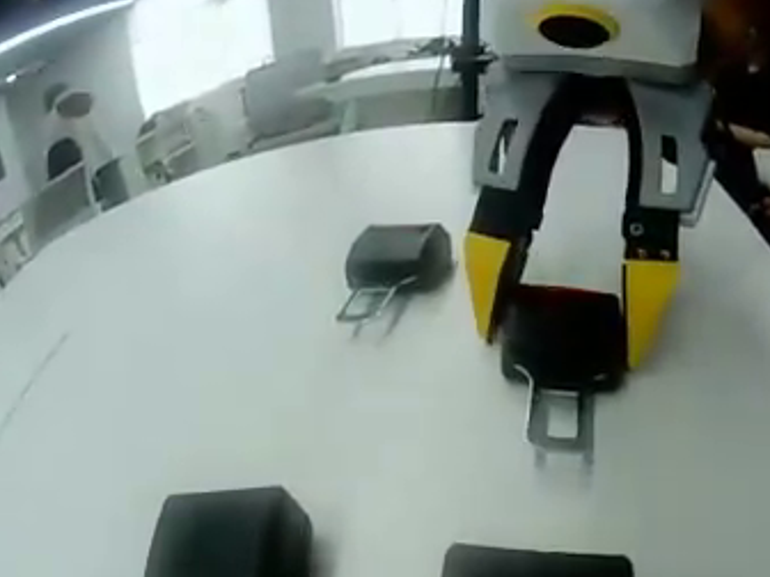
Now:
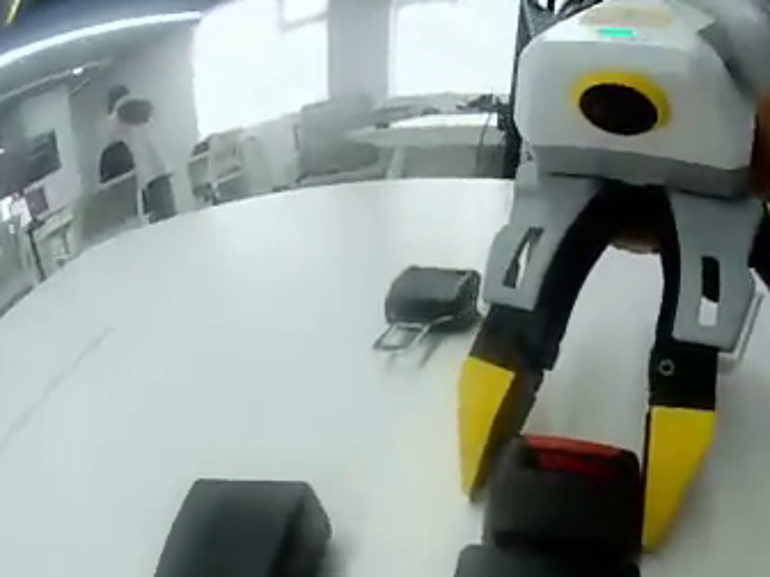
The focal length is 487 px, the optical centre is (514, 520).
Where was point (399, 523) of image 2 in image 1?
[382, 511]
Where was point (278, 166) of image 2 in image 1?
[228, 133]
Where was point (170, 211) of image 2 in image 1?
[122, 196]
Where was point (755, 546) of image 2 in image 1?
[752, 503]
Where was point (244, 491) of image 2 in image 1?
[216, 502]
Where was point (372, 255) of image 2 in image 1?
[331, 216]
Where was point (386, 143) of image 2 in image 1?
[337, 96]
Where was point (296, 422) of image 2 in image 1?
[265, 410]
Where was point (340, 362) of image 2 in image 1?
[304, 339]
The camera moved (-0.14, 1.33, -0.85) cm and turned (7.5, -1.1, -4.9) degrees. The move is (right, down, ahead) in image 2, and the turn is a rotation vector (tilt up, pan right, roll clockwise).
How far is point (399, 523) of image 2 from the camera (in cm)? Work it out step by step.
In image 1: (382, 511)
Lens distortion: small
Corrected for the turn = (382, 511) rotated by (-7.5, 1.1, 4.9) degrees = (390, 564)
Shift in y = 564 - 523 = 41 px
Pixels from centre = 564 - 520 = 44 px
Depth = (focal length * move down - pixels from centre * move ahead) / shift = (487 * 1.33 - 44 * (-0.85)) / 41 = (647.71 - (-37.4)) / 41 = 685.11 / 41 = 16.7 cm
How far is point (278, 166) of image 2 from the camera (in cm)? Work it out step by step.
In image 1: (228, 133)
Lens distortion: too large to triangulate
Depth by eye: about 274.8 cm
